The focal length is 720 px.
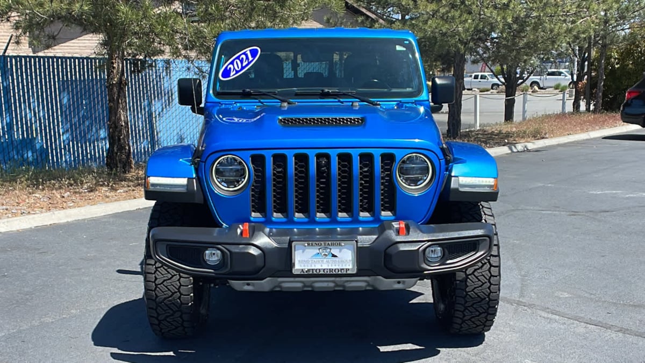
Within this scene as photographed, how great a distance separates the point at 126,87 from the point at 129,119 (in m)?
1.83

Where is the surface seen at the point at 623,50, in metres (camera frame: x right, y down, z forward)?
(10.16, -4.41, 24.20)

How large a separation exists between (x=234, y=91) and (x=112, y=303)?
70.6 inches

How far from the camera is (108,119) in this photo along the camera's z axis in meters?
11.6

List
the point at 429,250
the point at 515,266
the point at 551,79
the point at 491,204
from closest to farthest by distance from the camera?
the point at 429,250, the point at 515,266, the point at 491,204, the point at 551,79

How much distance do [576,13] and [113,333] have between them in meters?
11.7

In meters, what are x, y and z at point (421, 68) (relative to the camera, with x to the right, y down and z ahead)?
(0.75, -0.85, 5.39)

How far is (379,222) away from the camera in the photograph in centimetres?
404

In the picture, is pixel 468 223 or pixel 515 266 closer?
pixel 468 223

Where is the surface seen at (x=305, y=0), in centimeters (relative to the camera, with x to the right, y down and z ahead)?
(-24, -260, 1031)

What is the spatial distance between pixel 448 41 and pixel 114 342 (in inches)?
382

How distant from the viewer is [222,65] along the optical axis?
210 inches

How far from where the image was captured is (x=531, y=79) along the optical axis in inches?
2169

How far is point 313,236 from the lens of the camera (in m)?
3.82

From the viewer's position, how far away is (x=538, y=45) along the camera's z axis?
13.8 metres

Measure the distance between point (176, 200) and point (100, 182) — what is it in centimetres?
701

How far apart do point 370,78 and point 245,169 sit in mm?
1652

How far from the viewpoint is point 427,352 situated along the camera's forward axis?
14.0 ft

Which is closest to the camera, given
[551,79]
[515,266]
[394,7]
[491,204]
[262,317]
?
[262,317]

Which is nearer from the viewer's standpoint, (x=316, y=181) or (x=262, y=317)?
(x=316, y=181)

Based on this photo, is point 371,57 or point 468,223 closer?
point 468,223

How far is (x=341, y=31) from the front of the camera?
5543mm

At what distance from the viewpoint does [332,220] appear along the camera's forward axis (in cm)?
402
